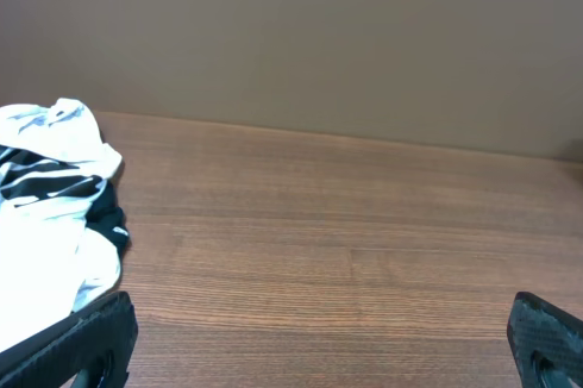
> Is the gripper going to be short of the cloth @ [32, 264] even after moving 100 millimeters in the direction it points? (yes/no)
yes
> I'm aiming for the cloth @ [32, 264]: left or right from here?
Relative to my fingers, the cloth @ [32, 264] is on my left.
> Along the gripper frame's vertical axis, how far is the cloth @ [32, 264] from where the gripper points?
The TCP, moving up or down in the gripper's own frame to center on the cloth @ [32, 264], needs to go 121 millimeters down.
